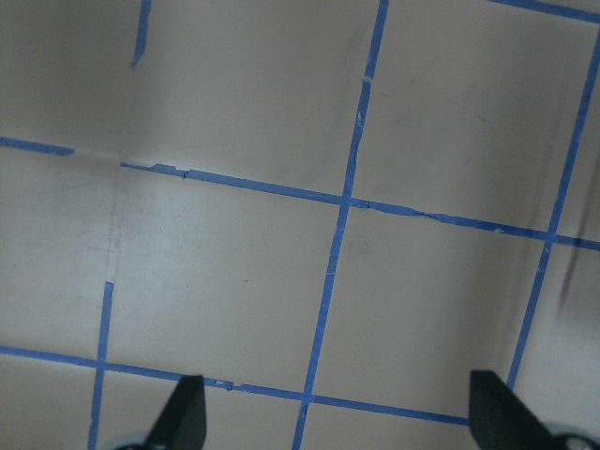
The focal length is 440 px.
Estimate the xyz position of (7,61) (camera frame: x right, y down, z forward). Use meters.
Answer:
(-0.312, -0.174, 0.459)

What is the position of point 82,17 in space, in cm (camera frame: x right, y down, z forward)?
(-23.0, -21.7, 45.3)

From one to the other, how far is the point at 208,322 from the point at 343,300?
0.521ft

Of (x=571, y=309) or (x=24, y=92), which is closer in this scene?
(x=24, y=92)

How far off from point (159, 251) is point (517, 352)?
434 millimetres

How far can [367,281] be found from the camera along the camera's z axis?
501 millimetres

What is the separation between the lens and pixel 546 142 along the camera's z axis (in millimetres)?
479

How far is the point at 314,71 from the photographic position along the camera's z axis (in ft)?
1.52

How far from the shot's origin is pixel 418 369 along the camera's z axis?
0.52 m

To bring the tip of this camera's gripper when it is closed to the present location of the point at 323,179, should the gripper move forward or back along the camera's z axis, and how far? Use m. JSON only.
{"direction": "forward", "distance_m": 0.322}

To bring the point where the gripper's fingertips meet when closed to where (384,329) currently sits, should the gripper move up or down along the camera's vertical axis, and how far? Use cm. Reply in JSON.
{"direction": "down", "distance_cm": 6.5}

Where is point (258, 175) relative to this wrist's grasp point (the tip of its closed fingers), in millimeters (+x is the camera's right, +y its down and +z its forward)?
(-60, -112, 321)

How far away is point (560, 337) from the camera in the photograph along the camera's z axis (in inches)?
20.27

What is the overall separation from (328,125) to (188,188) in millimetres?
169

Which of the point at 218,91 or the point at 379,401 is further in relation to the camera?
the point at 379,401

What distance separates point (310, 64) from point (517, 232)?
0.30 m

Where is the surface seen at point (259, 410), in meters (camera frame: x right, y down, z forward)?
(-0.052, 0.223, 0.525)

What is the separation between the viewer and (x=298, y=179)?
482mm

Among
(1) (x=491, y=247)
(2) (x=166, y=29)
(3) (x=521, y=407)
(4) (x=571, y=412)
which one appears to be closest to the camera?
(3) (x=521, y=407)

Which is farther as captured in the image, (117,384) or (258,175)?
(117,384)

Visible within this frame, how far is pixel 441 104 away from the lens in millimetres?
471

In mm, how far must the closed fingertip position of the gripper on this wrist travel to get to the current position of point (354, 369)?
380

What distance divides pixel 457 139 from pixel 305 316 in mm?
262

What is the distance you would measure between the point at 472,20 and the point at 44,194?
0.50m

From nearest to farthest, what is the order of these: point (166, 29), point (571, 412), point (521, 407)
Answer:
point (521, 407)
point (166, 29)
point (571, 412)

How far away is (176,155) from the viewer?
47.7 centimetres

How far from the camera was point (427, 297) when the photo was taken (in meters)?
0.51
